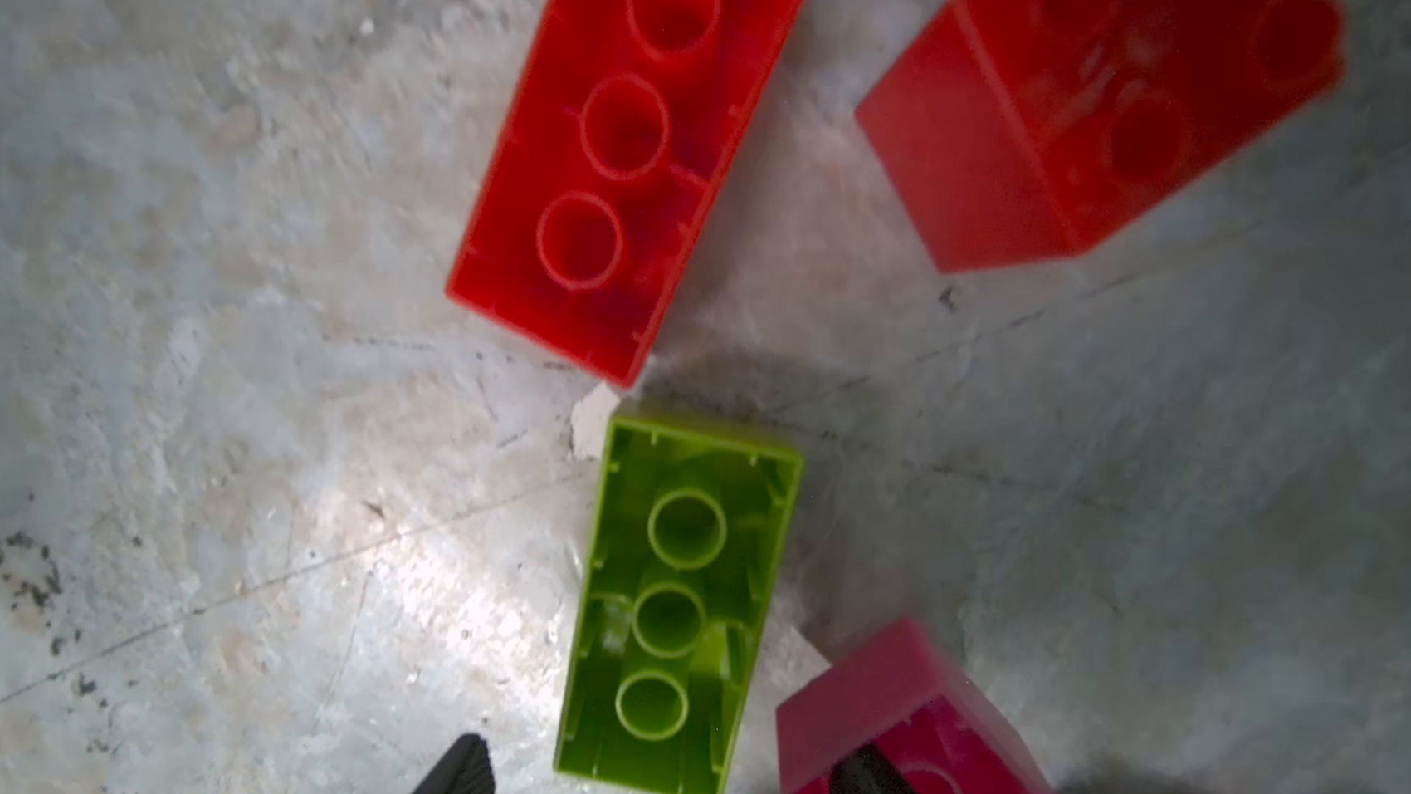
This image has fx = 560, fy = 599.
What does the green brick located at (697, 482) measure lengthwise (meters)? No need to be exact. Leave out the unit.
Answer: 0.06
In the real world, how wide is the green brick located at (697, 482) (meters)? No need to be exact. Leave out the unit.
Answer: 0.03
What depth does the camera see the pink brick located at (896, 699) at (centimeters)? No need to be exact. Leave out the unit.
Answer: 9
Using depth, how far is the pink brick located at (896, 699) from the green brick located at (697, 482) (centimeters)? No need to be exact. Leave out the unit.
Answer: 5
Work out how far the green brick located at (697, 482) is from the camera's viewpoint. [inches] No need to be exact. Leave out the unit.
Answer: 4
